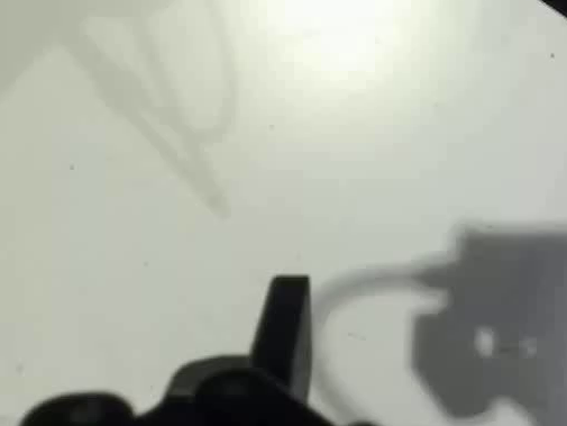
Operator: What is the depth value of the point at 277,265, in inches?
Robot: roughly 17.8 inches
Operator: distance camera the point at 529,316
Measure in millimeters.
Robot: roughly 430 millimeters
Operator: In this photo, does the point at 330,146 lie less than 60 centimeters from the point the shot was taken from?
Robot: yes
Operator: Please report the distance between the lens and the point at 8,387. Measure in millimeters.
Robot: roughly 488 millimeters
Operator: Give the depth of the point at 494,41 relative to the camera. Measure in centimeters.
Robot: roughly 41.5 centimeters
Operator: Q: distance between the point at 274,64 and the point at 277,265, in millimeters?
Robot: roughly 108 millimeters
